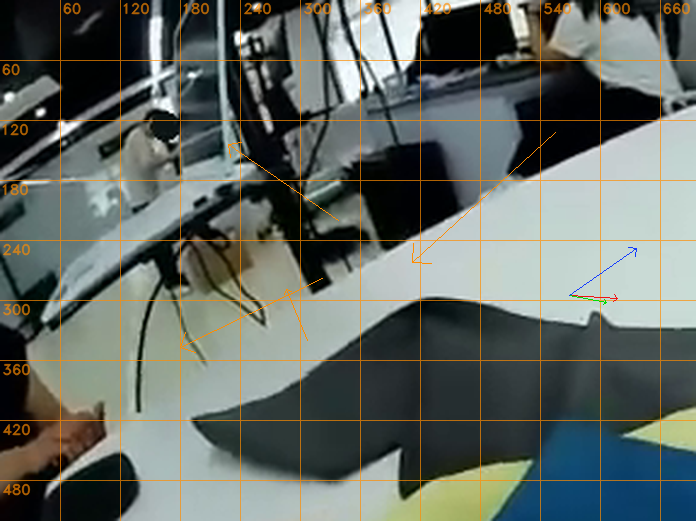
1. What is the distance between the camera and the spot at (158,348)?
300 cm.
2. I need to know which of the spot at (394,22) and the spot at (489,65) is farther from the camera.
The spot at (394,22).
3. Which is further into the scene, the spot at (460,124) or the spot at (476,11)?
The spot at (476,11).
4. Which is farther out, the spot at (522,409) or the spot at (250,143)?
The spot at (250,143).
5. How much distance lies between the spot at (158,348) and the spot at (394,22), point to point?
387 cm.
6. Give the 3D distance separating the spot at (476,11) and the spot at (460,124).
87 cm.
